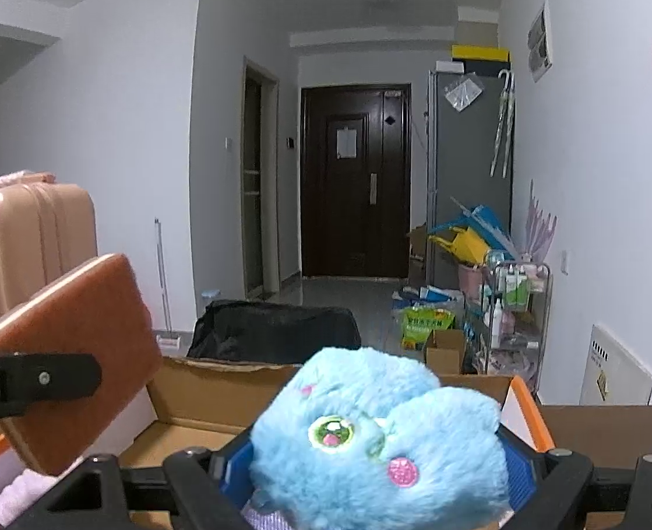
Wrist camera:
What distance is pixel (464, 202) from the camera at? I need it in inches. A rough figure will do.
110 in

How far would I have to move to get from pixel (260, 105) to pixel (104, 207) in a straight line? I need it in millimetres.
1872 mm

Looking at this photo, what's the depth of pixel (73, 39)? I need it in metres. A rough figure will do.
2.70 m

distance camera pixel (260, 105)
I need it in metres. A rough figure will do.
4.02 m

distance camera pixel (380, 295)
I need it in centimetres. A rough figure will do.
423 cm

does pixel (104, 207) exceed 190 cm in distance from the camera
yes

